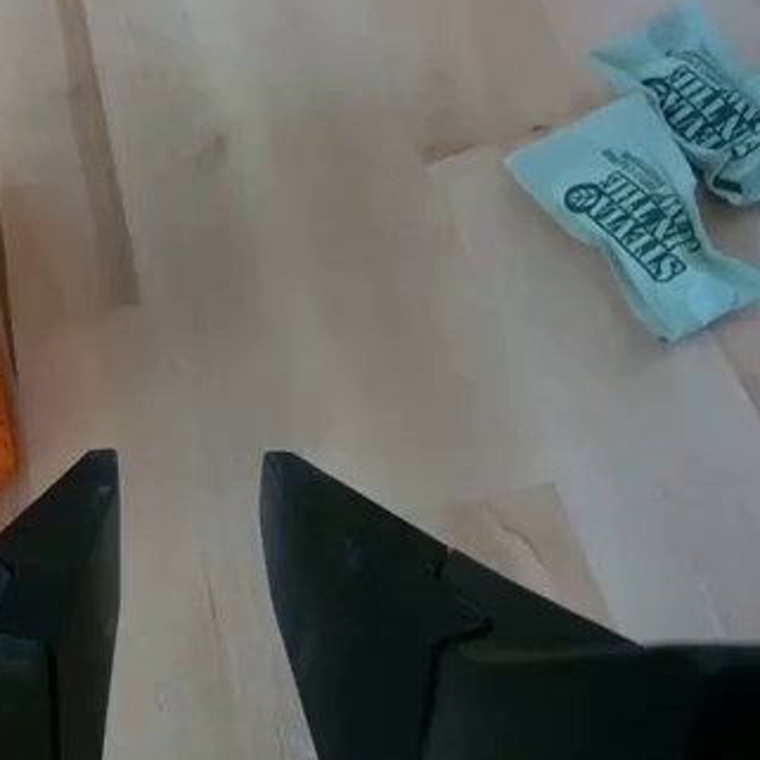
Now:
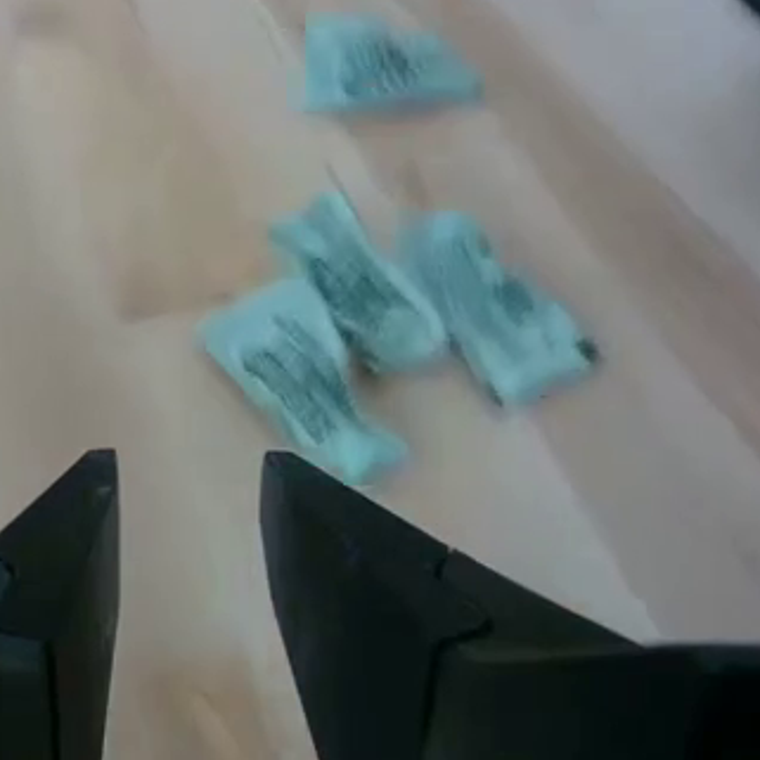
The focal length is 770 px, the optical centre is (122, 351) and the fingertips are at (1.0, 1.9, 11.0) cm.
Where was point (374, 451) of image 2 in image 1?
[731, 289]
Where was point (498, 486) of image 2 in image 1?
out of view
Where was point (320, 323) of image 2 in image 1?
[662, 151]
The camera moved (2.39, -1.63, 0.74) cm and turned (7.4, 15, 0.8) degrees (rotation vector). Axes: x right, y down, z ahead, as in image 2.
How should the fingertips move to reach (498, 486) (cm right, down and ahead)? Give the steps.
Same point in image 1: out of view, so can't triangulate
Estimated depth ≈ 18.9 cm
Right of the camera = (x - centre x) · depth / focal length = (498 - 122) · 18.9 / 770 = 9.2 cm
Down from the camera = (y - centre y) · depth / focal length = (486 - 351) · 18.9 / 770 = 3.3 cm
From the fingertips = (right, down, depth) - fingertips = (9.2, 3.3, 18.9) - (1.0, 1.9, 11.0) = (8.2, 1.4, 7.9) cm
Between the fingers? no
